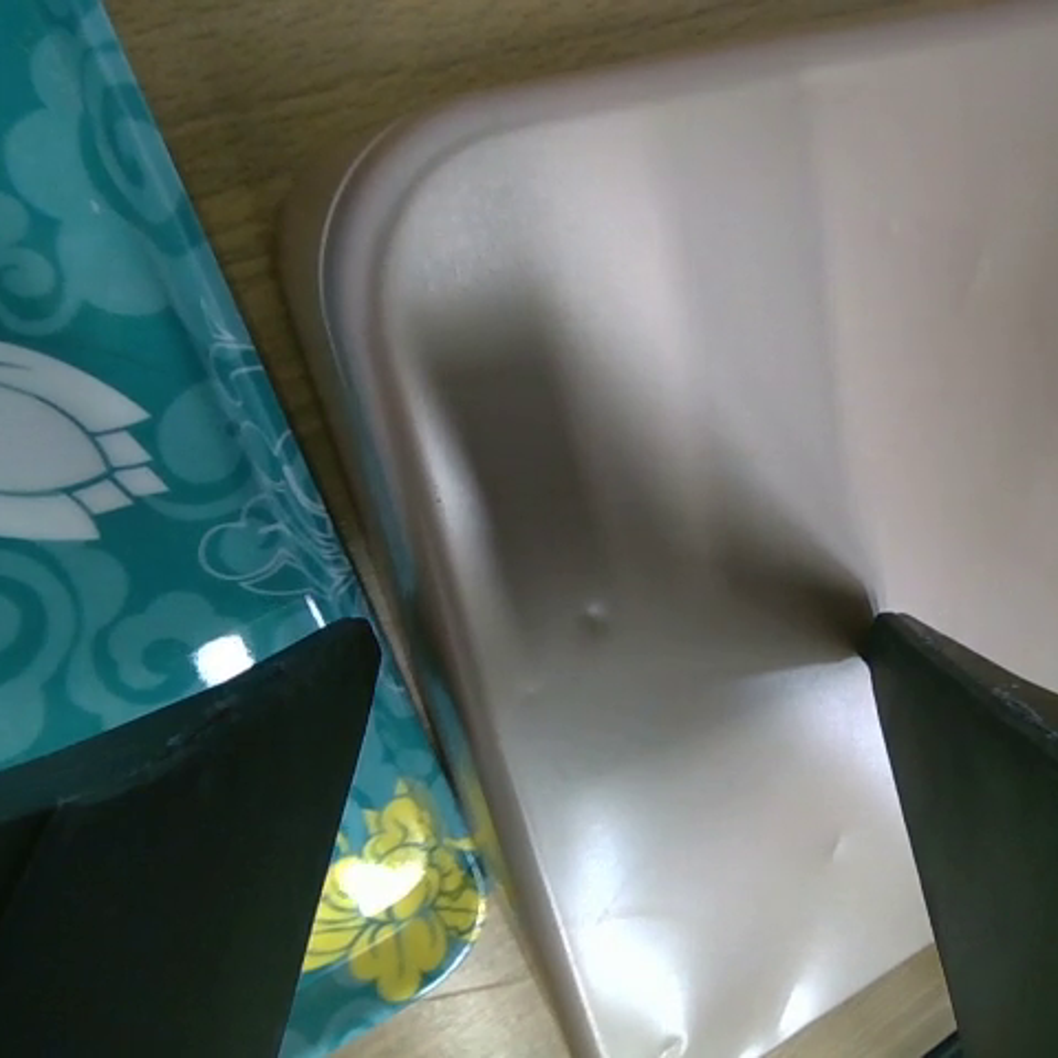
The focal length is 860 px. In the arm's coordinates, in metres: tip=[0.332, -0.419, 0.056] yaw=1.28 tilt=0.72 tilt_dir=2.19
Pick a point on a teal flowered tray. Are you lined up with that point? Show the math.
Teal flowered tray: at (124, 530)
Where the gripper would land, going straight down: (618, 638)
Offset right in the picture: about -0.073 m
Offset up in the picture: about 0.020 m
Picture right, in the arm's axes = (cos(yaw), sin(yaw)) = (cos(1.28), sin(1.28)) = (0.287, 0.958)
Picture up, in the arm's axes = (-sin(yaw), cos(yaw)) = (-0.958, 0.287)
Move = offset right * picture right + offset up * picture up = -0.073 * (0.287, 0.958) + 0.020 * (-0.958, 0.287) = (-0.040, -0.064) m
Target = tip + move = (0.332, -0.419) + (-0.040, -0.064) = (0.292, -0.483) m
Length of the move = sqrt((-0.040)^2 + (-0.064)^2) = 0.075 m
Lined up (within 0.02 m)? 0.075 >= 0.02, so no
